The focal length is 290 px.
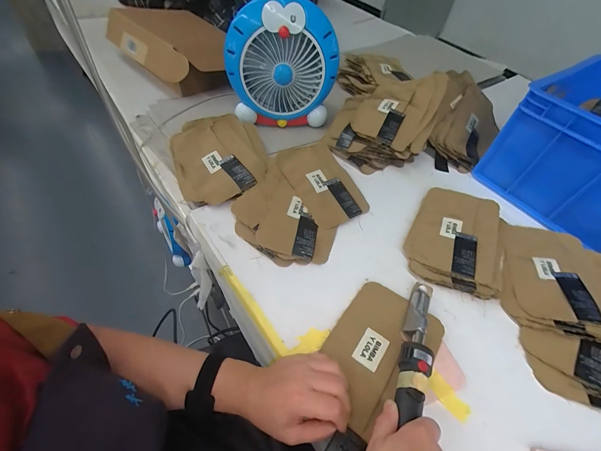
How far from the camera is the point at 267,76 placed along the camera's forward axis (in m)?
0.640

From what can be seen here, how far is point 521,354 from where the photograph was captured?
0.409m

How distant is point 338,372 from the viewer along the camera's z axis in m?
0.333

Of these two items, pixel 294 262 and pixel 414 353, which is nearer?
pixel 414 353

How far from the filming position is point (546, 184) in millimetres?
543

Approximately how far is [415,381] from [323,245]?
0.241 metres

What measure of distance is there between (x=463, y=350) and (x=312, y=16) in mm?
657

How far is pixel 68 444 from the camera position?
0.209 m

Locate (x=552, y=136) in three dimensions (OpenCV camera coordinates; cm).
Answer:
(44.5, -15.7, 50.6)

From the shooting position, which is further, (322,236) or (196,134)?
(196,134)

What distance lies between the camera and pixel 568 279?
462mm

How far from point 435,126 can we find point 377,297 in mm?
457

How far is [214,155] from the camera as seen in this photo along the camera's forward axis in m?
0.567

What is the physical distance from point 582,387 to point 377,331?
27.3 cm

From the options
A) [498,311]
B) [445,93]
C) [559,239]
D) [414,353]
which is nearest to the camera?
[414,353]

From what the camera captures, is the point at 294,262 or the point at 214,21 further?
the point at 214,21

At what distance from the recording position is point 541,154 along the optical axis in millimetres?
530

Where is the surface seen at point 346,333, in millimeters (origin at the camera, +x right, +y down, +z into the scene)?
(64, 150, 400)

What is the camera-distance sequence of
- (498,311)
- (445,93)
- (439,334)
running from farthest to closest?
1. (445,93)
2. (498,311)
3. (439,334)

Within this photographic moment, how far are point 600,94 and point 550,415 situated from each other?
73.6 centimetres

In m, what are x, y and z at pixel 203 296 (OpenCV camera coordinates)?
(-0.195, 0.143, 0.578)

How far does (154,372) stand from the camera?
0.338m

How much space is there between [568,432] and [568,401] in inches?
1.55
